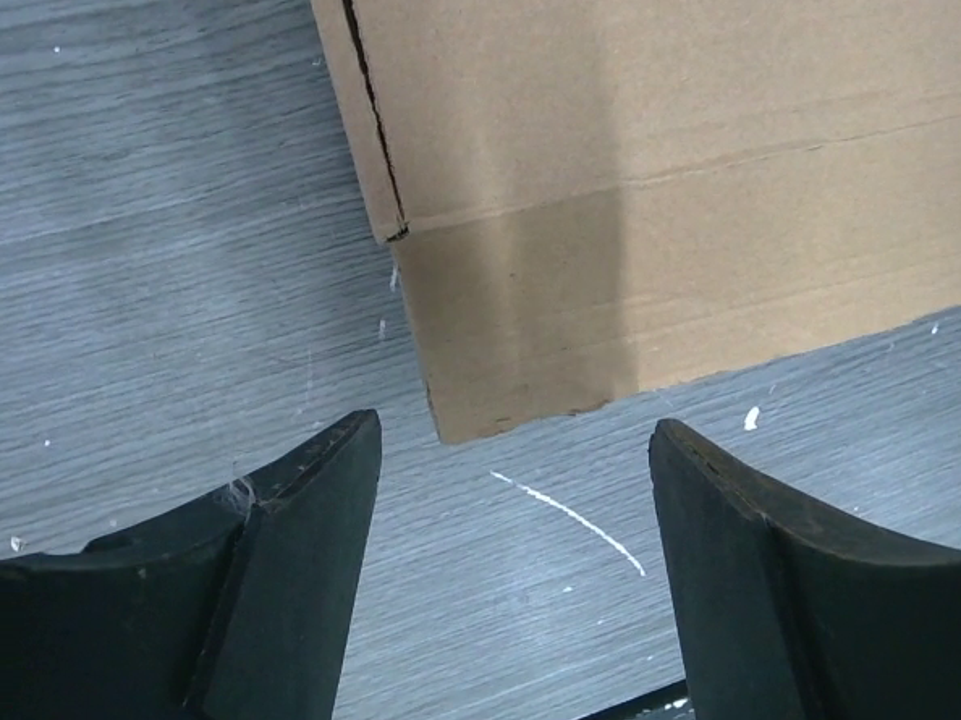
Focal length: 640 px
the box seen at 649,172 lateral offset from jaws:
1.1 inches to the right
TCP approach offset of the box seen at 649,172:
1.1 inches
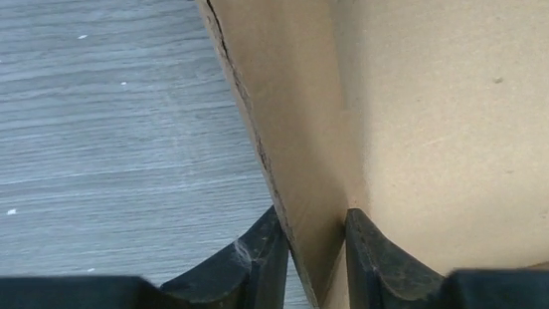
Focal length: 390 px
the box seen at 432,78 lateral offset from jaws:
2.0 inches to the right
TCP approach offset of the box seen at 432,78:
2.1 inches
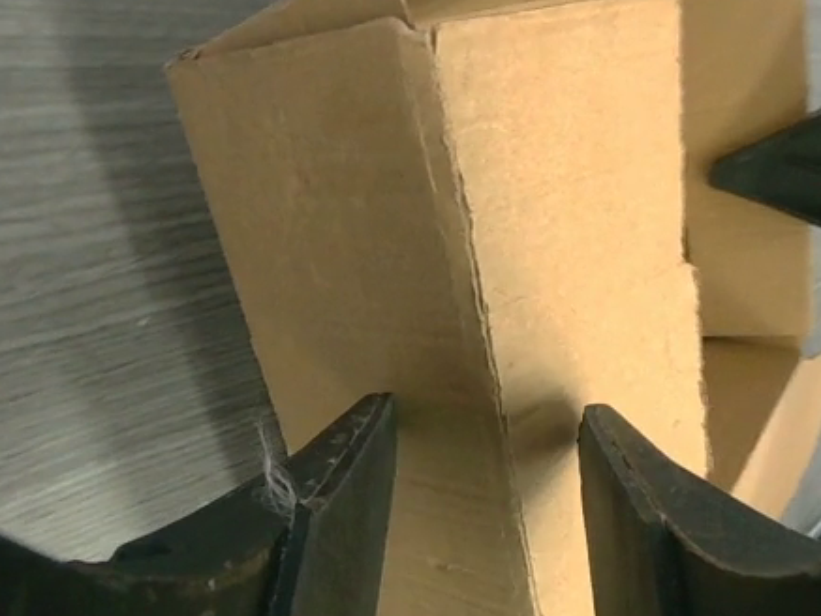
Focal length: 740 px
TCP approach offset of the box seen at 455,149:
0.9 inches
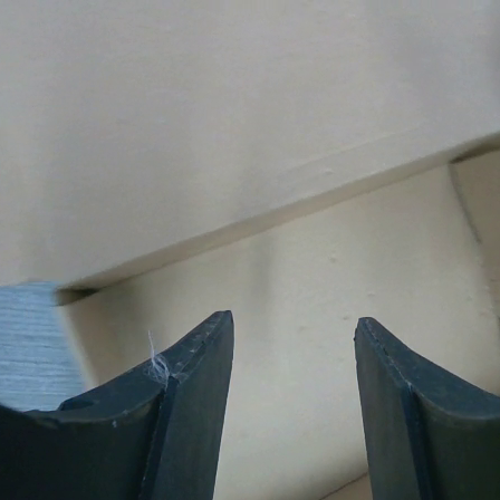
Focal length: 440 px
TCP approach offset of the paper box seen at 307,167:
5.7 inches
